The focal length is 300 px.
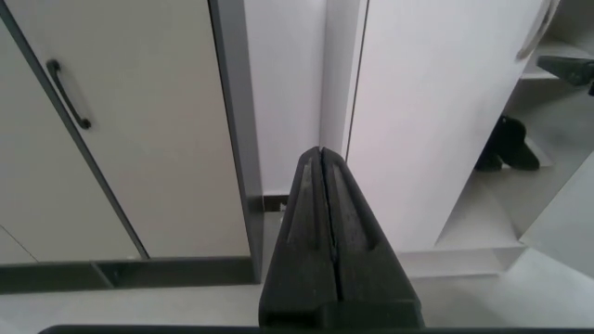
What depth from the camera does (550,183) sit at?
655mm

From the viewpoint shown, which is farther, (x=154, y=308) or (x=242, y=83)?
(x=154, y=308)

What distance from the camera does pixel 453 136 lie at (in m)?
0.511

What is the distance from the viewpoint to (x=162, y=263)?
0.822m

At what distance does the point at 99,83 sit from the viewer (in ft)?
1.423

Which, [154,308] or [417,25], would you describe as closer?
[417,25]

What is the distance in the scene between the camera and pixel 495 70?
44.1cm

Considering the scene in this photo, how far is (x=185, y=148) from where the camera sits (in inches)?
20.12

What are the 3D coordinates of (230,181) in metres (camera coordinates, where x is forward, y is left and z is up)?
(0.560, 0.123, -0.018)

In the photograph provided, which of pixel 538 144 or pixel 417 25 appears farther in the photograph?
pixel 538 144

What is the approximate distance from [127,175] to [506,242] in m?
0.866

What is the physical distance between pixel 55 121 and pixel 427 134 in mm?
595

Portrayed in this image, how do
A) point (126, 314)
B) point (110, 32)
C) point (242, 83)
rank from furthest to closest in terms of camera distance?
point (126, 314), point (242, 83), point (110, 32)

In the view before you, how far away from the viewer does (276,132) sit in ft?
2.686

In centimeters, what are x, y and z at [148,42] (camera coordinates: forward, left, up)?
(40.3, 20.0, 17.4)

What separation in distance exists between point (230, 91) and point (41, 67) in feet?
0.848

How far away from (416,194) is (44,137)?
663 mm

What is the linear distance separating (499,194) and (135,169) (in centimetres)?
89.0

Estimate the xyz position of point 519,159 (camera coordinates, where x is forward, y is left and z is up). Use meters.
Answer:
(0.636, -0.470, 0.027)

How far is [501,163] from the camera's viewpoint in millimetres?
635

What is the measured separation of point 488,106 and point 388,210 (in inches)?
10.37

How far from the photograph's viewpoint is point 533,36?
0.416 metres

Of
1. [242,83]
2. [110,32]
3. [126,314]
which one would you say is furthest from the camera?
[126,314]
